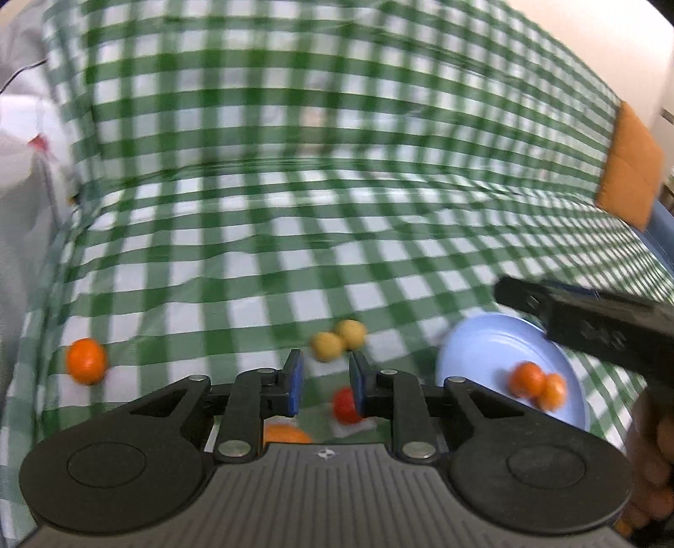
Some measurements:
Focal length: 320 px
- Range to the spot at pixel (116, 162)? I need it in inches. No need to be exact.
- 14 inches
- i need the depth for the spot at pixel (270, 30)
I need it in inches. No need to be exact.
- 13 inches
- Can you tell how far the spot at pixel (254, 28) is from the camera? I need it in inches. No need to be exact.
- 12 inches
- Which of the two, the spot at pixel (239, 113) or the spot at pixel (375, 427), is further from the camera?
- the spot at pixel (239, 113)
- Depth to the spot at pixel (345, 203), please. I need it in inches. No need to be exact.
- 17 inches
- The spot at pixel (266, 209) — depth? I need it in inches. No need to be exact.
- 15 inches
